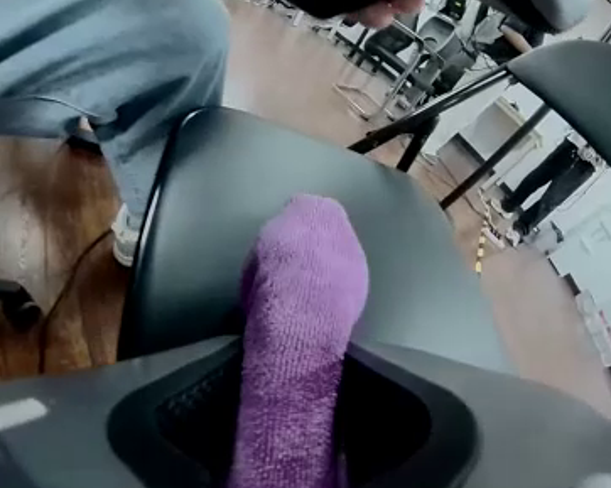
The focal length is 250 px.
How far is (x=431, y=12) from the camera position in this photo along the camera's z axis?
1.66 meters

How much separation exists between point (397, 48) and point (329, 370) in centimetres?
211.9

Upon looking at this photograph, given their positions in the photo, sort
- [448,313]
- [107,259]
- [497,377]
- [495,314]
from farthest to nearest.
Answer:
[495,314] → [107,259] → [448,313] → [497,377]

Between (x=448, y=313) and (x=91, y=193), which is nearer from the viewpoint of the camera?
(x=448, y=313)

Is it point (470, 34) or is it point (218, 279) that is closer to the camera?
point (218, 279)

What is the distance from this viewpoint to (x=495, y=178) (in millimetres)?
2064

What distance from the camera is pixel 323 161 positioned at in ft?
0.88

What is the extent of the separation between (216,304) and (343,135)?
4.499 ft

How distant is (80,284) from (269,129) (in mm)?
493

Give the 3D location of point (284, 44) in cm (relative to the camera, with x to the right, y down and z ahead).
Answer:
(-19.2, -183.5, 193.2)

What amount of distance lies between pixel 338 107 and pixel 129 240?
155.8 cm

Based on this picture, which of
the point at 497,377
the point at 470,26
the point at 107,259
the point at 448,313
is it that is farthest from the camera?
the point at 470,26

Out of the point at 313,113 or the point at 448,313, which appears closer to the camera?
the point at 448,313

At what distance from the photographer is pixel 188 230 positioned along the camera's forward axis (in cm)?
15.1

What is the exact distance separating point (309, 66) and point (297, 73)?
34.7cm

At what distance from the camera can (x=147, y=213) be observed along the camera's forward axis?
0.480 feet

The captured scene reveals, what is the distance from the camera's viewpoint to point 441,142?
1.68 meters

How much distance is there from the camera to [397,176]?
349mm

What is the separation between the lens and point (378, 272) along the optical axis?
0.22 metres

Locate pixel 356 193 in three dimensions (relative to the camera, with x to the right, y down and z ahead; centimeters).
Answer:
(5.6, -5.4, 26.8)

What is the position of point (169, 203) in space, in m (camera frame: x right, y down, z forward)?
(-0.089, -0.025, 0.153)

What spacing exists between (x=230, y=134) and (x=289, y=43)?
259.9 centimetres

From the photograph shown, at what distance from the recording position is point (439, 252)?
295 millimetres
